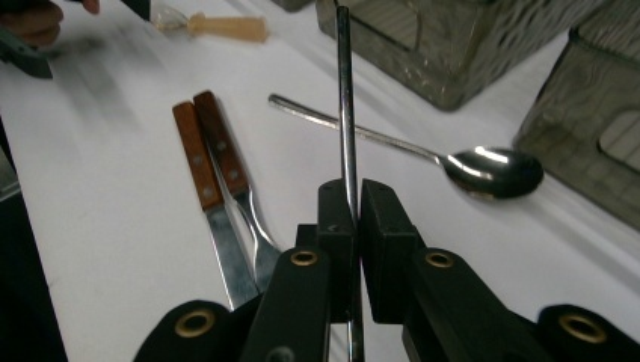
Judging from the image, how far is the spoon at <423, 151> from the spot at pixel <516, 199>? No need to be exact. approx. 6cm
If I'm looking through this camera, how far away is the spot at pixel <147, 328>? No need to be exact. approx. 17cm
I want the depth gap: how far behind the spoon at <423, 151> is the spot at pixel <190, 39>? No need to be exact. approx. 10cm
